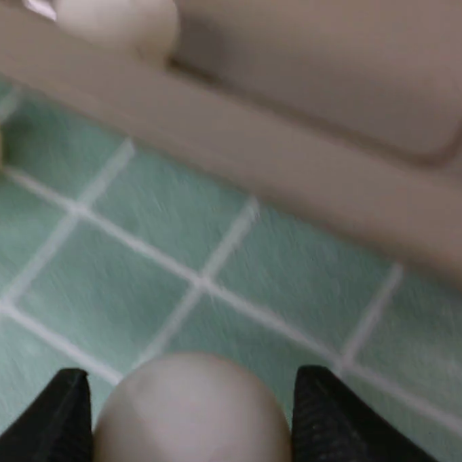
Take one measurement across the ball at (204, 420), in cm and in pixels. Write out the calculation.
Physical size ≈ 3.5 cm
Opposite edges: (98, 420), (285, 420)
Size in the image = 285 − 98 = 187 px
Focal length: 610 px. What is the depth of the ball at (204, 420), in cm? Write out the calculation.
Depth = focal length × physical size ÷ size in the image = 610 × 3.5 ÷ 187 = 11.4 cm
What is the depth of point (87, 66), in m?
0.121
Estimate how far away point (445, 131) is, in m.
0.211
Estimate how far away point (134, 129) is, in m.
0.117
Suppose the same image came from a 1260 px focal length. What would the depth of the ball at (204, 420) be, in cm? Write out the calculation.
Depth = focal length × physical size ÷ size in the image = 1260 × 3.5 ÷ 187 = 23.6 cm
